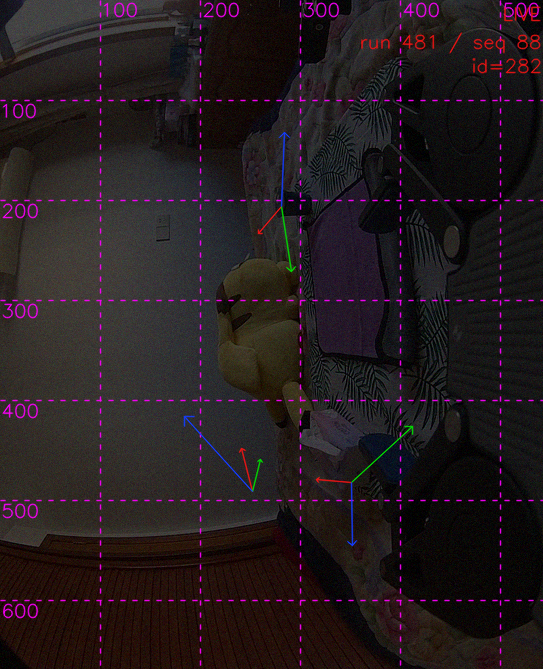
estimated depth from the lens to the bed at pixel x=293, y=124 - 72.8 cm.
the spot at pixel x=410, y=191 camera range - 7.6 cm.
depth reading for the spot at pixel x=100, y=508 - 145.5 cm.
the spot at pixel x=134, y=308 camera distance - 162.3 cm.
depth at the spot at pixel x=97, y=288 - 155.3 cm.
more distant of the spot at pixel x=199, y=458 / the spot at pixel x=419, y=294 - The spot at pixel x=199, y=458.
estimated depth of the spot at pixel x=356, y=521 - 52.7 cm.
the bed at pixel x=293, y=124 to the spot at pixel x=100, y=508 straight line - 219.6 cm.
